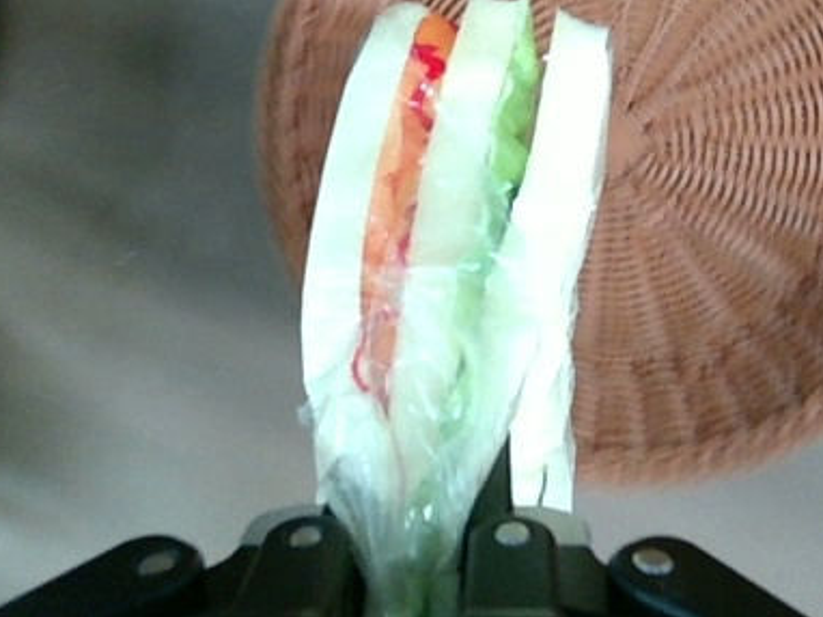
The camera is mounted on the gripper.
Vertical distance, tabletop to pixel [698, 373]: 24 millimeters
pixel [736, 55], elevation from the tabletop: 16 millimeters
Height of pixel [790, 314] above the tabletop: 22 millimeters
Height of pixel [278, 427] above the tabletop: 0 millimeters
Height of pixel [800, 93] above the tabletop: 18 millimeters
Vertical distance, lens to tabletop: 387 millimeters
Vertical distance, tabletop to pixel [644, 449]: 51 millimeters
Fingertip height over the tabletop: 245 millimeters
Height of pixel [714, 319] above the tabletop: 16 millimeters
